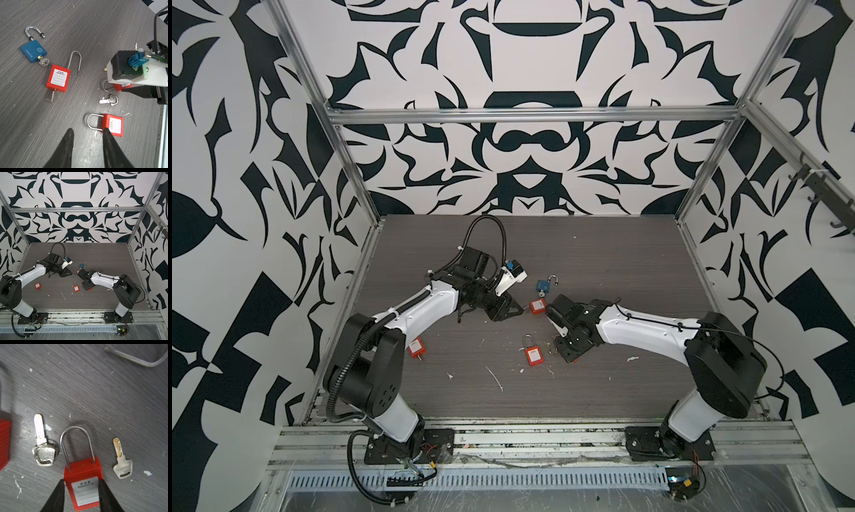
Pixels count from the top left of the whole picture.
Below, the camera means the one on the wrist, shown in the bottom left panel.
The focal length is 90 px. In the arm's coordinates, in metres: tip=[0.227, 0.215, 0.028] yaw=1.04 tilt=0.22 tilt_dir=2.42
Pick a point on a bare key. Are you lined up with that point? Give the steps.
Bare key: at (122, 463)
Going straight down, the gripper lands at: (81, 483)
Gap right in the picture ≈ 0.050 m
Gap up in the picture ≈ 0.008 m
Picture right, in the arm's axes = (cos(yaw), sin(yaw)) = (cos(1.04), sin(1.04)) = (0.506, 0.862)
Picture up, in the arm's axes = (-sin(yaw), cos(yaw)) = (-0.862, 0.506)
Move = gap right × picture right + gap up × picture up = 0.050 × (0.506, 0.862) + 0.008 × (-0.862, 0.506) = (0.018, 0.047) m
Goal = tip + move = (0.227, 0.215) + (0.018, 0.047) = (0.245, 0.262) m
Distance to move = √(0.018² + 0.047²) = 0.050 m
Lined up (within 0.02 m)? 0.050 ≥ 0.02, so no
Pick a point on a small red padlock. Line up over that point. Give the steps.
Small red padlock: at (85, 472)
Going straight down, the gripper lands at: (81, 483)
Gap right in the picture ≈ 0.005 m
Gap up in the picture ≈ 0.012 m
Picture right, in the arm's axes = (cos(yaw), sin(yaw)) = (cos(1.04), sin(1.04)) = (0.506, 0.862)
Picture up, in the arm's axes = (-sin(yaw), cos(yaw)) = (-0.862, 0.506)
Move = gap right × picture right + gap up × picture up = 0.005 × (0.506, 0.862) + 0.012 × (-0.862, 0.506) = (-0.008, 0.010) m
Goal = tip + move = (0.227, 0.215) + (-0.008, 0.010) = (0.219, 0.225) m
Distance to move = √((-0.008)² + 0.010²) = 0.013 m
Lined up to begin with (within 0.02 m)? 0.013 < 0.02, so yes
